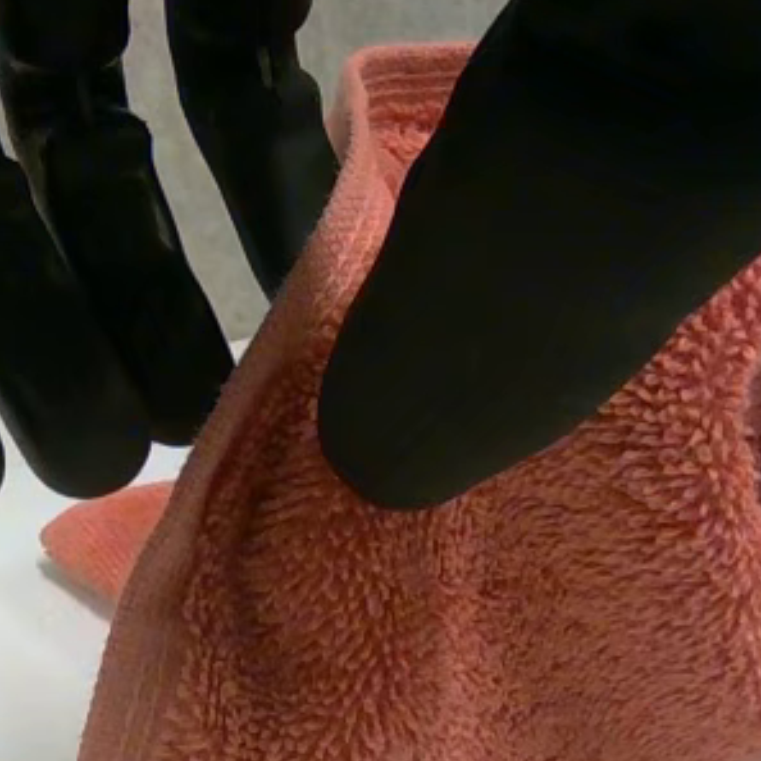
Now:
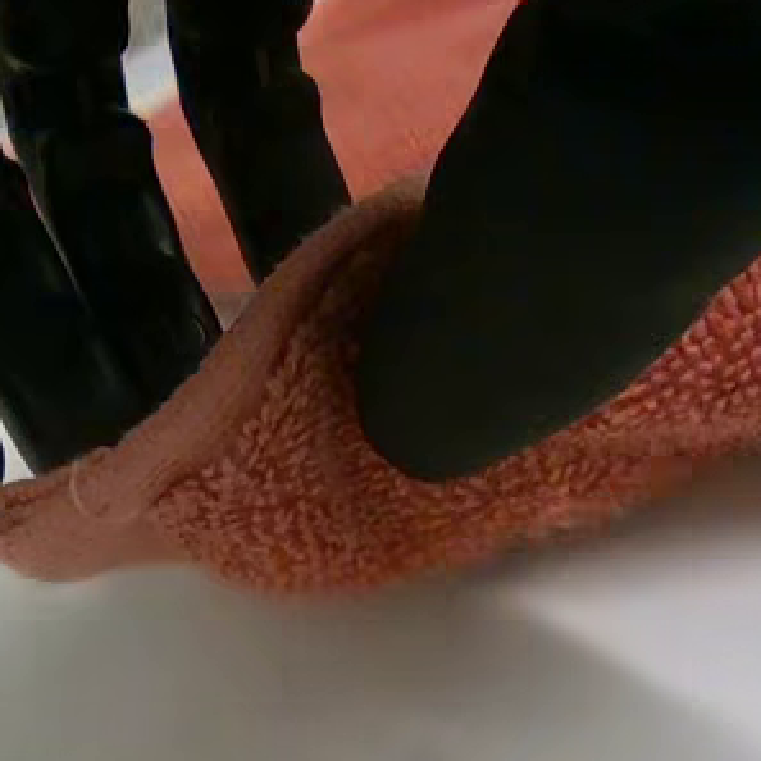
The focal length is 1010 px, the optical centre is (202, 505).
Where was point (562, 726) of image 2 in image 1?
out of view
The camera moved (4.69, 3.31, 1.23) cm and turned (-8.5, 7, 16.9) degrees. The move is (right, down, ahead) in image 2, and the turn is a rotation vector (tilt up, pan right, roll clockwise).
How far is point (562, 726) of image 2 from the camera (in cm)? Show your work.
Match in image 1: out of view, so can't triangulate
Estimated depth ≈ 11.5 cm
